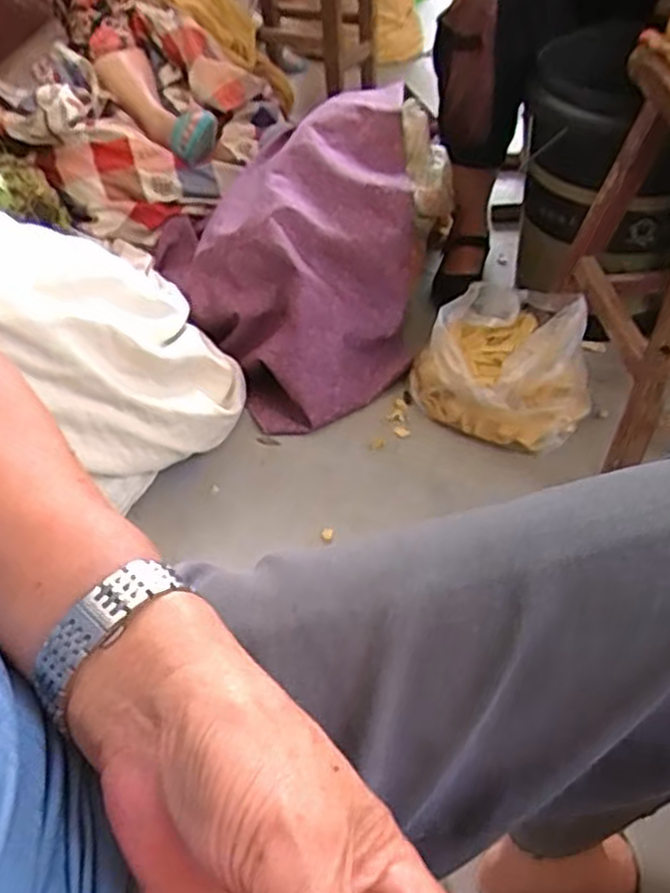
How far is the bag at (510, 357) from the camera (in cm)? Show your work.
Endpoints: (408, 379), (588, 379)
True size ≈ 26.5 cm
Apparent size = 588 − 408 = 180 px
Focal length ≈ 730 px
Depth = focal length × true size ÷ apparent size = 730 × 26.5 ÷ 180 = 107.5 cm
